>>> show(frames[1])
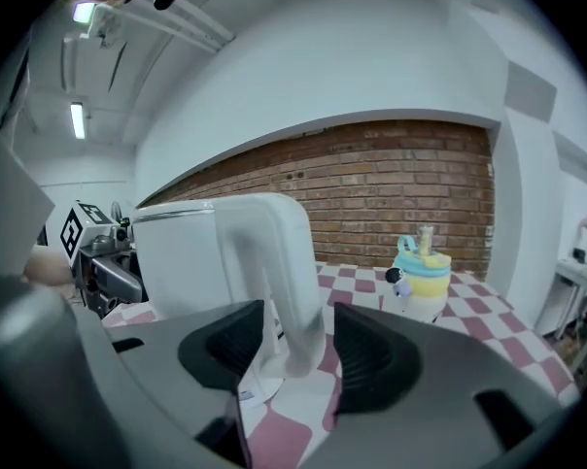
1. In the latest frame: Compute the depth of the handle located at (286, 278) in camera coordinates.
9.8 cm
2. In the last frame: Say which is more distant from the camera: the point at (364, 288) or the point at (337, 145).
The point at (337, 145)
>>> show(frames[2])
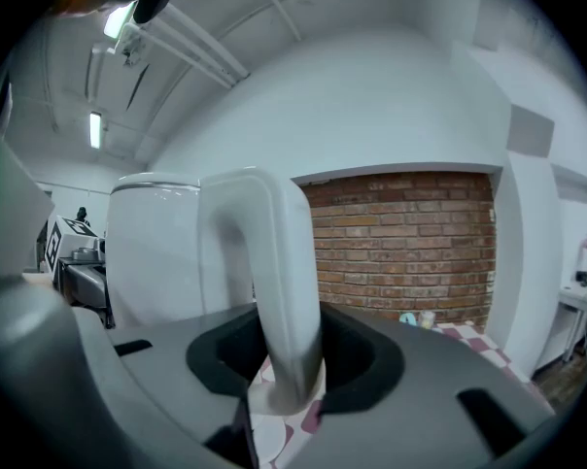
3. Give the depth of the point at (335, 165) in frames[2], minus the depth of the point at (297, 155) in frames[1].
-14.9 cm
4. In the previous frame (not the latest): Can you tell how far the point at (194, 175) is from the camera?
125.4 cm
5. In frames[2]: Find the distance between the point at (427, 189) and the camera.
54.2 cm
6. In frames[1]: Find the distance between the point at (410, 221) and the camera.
57.4 cm
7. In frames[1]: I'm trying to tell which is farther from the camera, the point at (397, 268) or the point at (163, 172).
The point at (163, 172)
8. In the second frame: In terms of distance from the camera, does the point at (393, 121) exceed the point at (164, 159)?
No
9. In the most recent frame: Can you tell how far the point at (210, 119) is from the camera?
119.5 cm
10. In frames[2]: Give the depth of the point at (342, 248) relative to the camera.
72.4 cm
